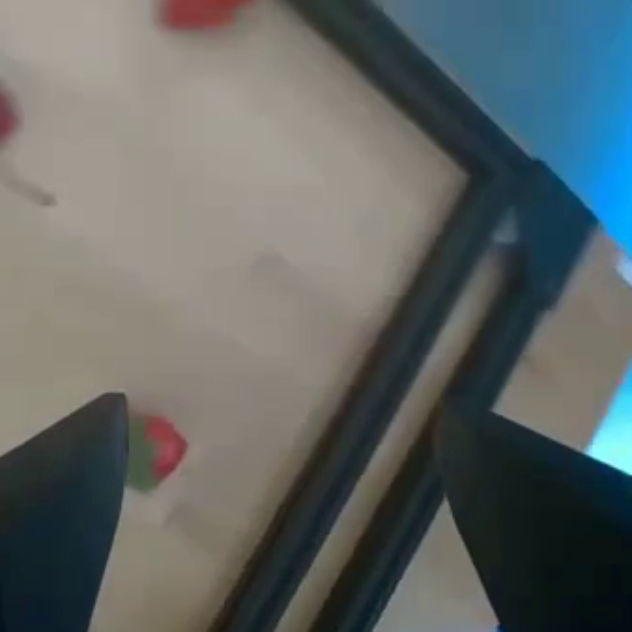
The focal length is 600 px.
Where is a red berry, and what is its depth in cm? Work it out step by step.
Position in the image: (163, 451)
Edges: (156, 489), (159, 416)
Apparent span = sqrt((159 - 156)^2 + (489 - 416)^2) = 73 px
Real span: about 3.2 cm
Depth = focal length * real span / apparent span = 600 * 3.2 / 73 = 26.3 cm
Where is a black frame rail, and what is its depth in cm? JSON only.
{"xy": [386, 401], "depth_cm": 30.1}
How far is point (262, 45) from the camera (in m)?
0.271
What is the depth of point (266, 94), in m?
0.274
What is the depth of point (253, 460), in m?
0.286
